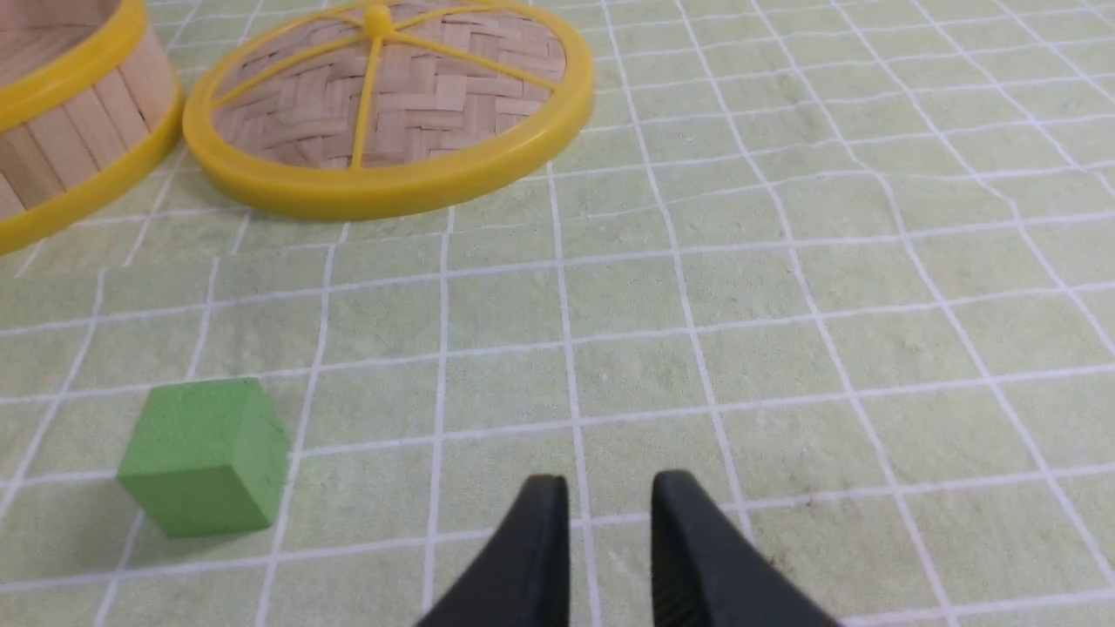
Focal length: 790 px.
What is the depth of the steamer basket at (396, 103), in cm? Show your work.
Physical span ~ 21.2 cm
Edges: (187, 141), (592, 73)
Span in pixels = sqrt((592 - 187)**2 + (141 - 73)**2) = 411 px
Distance from the camera = focal length * physical span / span in pixels = 790 * 21.2 / 411 = 40.7 cm
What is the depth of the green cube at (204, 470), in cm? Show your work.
Physical span ~ 4.8 cm
Edges: (197, 382), (210, 535)
Span in pixels = sqrt((210 - 197)**2 + (535 - 382)**2) = 154 px
Distance from the camera = focal length * physical span / span in pixels = 790 * 4.8 / 154 = 24.6 cm
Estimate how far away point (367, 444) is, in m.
0.273
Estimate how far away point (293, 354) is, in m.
0.307
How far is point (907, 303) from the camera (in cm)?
30.5
